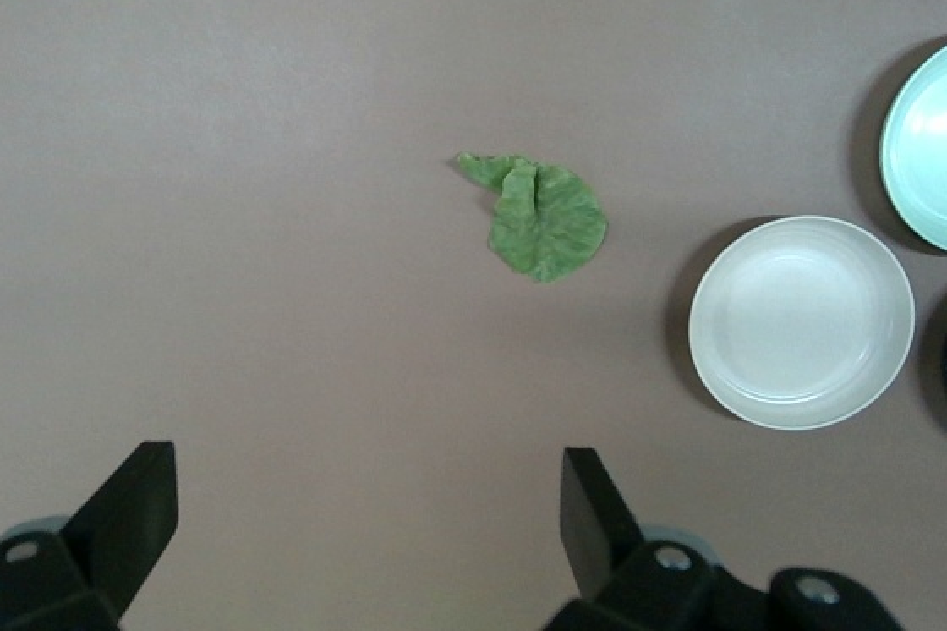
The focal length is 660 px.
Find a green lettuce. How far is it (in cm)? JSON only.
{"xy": [541, 212], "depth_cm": 59.8}
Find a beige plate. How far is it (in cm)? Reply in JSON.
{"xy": [802, 322], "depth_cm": 60.1}
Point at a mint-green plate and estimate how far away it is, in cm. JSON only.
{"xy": [920, 148], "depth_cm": 57.5}
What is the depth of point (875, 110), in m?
0.581
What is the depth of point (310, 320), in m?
0.629
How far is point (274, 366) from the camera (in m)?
0.636
